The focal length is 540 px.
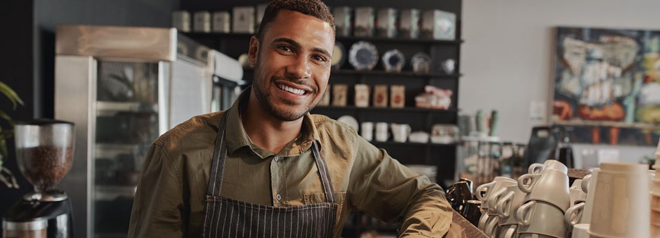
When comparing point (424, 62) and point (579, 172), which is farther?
point (424, 62)

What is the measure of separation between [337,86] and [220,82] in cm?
166

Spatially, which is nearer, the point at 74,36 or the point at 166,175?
the point at 166,175

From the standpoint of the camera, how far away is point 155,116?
10.1 ft

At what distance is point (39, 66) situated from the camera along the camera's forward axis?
2.95 meters

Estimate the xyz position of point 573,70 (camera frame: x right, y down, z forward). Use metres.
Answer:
(2.77, -0.56, 6.12)

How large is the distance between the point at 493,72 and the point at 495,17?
623 millimetres

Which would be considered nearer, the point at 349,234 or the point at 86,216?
the point at 86,216

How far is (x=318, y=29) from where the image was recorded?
1.55m

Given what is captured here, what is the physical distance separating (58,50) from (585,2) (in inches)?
217

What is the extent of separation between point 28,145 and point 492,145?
321cm

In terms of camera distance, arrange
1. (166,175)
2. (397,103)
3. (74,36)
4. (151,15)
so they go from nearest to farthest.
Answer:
(166,175)
(74,36)
(151,15)
(397,103)

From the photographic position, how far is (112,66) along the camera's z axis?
3.04 meters

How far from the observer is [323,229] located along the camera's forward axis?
1.68 metres

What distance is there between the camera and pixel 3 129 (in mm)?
2998

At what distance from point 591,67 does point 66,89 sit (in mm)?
5472

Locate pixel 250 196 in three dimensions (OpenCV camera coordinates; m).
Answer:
(-0.23, 0.23, 1.57)

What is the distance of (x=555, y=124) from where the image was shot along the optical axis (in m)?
6.13

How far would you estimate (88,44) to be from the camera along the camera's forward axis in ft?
9.62

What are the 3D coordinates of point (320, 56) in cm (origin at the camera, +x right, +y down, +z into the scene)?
(-3, -18, 157)

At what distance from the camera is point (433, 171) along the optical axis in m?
5.57

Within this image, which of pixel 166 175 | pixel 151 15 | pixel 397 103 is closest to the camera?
pixel 166 175

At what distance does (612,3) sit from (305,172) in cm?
572
